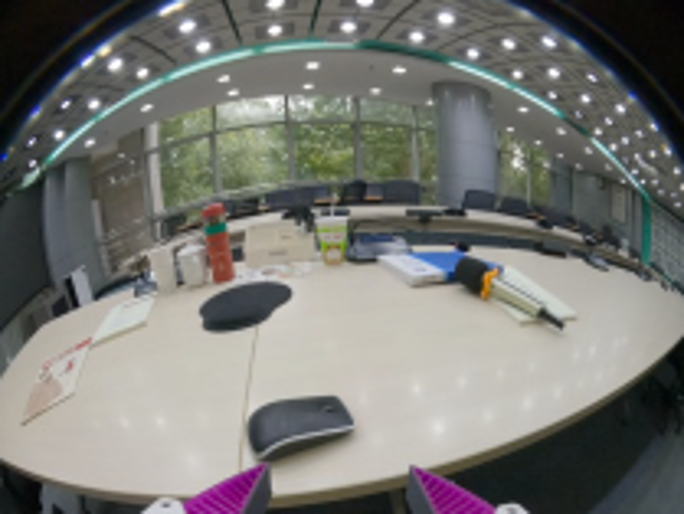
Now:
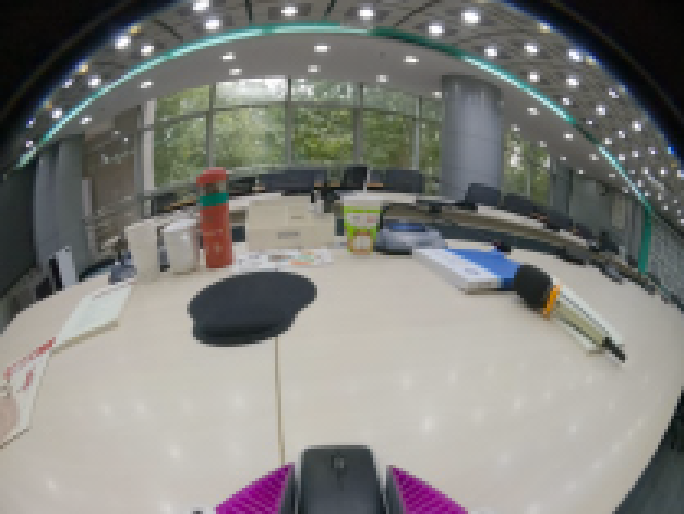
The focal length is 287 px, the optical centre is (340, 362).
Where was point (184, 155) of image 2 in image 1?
[191, 175]
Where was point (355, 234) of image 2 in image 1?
[327, 248]
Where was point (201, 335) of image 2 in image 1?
[208, 326]
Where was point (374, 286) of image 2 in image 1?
[337, 288]
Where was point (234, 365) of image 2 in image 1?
[228, 342]
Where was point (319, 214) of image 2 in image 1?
[302, 234]
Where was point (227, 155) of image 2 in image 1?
[234, 173]
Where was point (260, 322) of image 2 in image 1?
[247, 315]
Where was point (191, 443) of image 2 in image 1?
[196, 383]
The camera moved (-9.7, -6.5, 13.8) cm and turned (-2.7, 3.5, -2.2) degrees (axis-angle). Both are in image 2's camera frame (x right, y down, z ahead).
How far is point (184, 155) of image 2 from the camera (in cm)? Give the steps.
Same point in image 1: (191, 175)
Lens distortion: too large to triangulate
Depth ≈ 343.0 cm
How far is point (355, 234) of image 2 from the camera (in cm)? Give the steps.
Same point in image 1: (327, 248)
Lens distortion: too large to triangulate
Depth ≈ 55.6 cm
